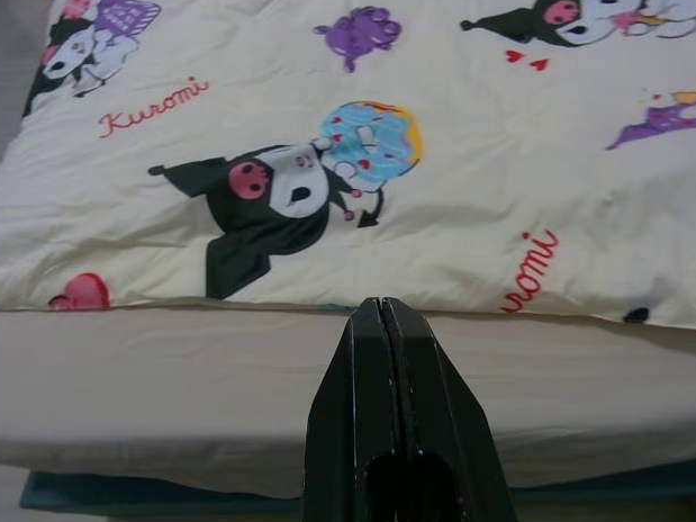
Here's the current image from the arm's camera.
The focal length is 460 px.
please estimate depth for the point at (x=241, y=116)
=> 20.8 in, roughly.
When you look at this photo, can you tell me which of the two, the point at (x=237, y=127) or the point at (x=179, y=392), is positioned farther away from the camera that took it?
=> The point at (x=237, y=127) lies farther out.
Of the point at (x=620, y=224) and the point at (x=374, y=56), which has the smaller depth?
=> That's the point at (x=620, y=224).
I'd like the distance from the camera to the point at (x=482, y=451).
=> About 2.8 in from the camera.
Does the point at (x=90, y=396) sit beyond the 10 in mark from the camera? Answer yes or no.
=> yes
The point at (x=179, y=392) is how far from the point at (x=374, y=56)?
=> About 17.4 in, straight-line.
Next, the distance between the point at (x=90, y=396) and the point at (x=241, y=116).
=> Around 12.9 in.
